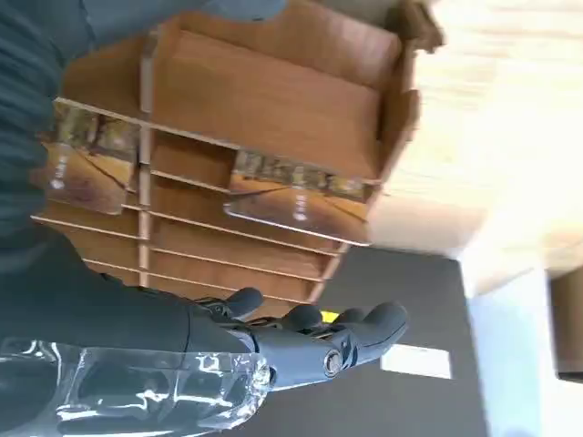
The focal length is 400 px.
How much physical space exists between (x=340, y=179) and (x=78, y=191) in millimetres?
114

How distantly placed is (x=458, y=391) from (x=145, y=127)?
35.8 cm

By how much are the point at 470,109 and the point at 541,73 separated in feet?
0.14

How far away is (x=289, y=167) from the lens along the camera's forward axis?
0.16 m

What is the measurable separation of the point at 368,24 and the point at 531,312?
1.428 feet

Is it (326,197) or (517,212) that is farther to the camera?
(517,212)

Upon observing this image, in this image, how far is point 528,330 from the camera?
0.47m

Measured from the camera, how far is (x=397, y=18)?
0.18 m

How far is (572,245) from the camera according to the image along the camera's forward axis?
398 mm

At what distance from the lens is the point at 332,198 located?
0.16 meters

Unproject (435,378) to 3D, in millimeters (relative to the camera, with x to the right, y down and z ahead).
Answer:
(140, 155, 371)

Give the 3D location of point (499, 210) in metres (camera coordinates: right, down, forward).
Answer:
(0.194, -0.007, 0.355)

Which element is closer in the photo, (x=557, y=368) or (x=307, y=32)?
(x=307, y=32)

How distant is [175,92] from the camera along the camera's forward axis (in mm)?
163

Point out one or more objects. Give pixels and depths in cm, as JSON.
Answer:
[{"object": "rack", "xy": [189, 158], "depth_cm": 17.9}]

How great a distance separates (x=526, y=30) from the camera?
0.580 feet

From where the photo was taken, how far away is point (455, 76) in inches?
8.28

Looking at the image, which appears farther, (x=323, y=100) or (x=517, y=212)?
(x=517, y=212)
